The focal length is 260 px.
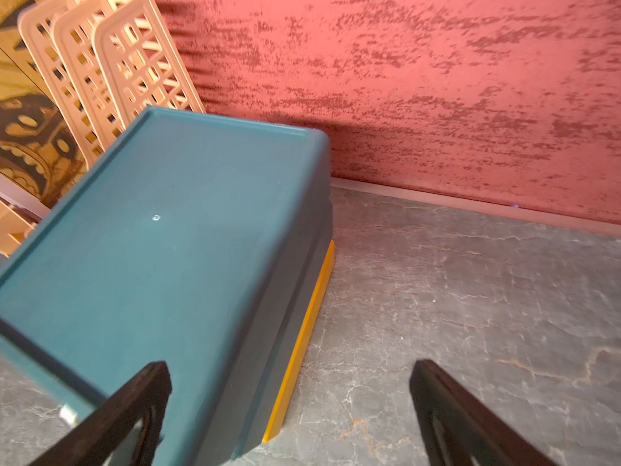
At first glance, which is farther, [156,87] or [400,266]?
[400,266]

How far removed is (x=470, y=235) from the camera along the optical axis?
392mm

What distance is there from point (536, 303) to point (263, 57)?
44.9 centimetres

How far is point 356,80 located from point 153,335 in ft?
1.12

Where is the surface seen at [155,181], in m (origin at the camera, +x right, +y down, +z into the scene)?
(-0.122, -0.038, 0.193)

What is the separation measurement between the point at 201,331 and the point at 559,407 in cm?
36.4

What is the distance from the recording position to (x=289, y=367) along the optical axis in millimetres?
258

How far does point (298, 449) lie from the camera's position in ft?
0.94

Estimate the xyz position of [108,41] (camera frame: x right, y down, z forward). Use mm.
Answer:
(-207, -181, 242)

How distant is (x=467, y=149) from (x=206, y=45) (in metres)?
0.39

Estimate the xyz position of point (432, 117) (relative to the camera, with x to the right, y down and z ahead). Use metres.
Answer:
(0.155, -0.139, 0.352)

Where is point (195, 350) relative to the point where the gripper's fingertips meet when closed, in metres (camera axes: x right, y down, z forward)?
(-0.051, 0.008, 0.034)

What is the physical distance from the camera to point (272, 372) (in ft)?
0.66

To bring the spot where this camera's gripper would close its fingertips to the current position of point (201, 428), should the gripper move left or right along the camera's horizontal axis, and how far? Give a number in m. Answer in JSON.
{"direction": "left", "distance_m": 0.042}

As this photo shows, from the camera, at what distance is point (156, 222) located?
173 millimetres

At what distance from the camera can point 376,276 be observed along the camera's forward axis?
0.37 m

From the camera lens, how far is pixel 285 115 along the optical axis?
0.41m

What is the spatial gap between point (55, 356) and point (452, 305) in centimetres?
38.4

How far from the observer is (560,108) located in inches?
12.09

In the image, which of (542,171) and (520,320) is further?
(542,171)

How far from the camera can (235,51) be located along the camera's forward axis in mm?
348

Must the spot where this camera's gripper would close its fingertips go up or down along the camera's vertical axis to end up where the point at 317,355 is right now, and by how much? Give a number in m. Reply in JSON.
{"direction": "down", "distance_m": 0.093}

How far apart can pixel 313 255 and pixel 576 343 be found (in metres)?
0.31

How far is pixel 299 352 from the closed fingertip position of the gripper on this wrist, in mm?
207

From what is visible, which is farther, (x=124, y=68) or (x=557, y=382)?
(x=557, y=382)
